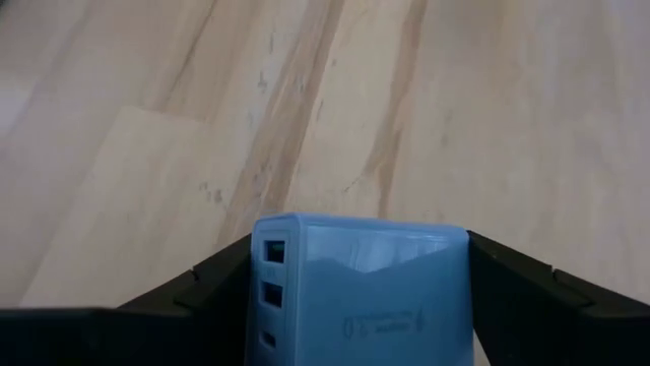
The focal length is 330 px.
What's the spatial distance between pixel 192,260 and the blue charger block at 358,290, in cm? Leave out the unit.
9.5
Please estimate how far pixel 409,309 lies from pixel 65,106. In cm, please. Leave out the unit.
18.5
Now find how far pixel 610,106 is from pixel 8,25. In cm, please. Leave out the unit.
32.5
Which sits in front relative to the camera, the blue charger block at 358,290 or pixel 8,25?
blue charger block at 358,290
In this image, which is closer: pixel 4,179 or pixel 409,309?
pixel 409,309
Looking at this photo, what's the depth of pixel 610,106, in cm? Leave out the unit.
17.4
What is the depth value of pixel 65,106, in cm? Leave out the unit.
16.1
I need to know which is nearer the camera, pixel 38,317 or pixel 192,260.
pixel 38,317
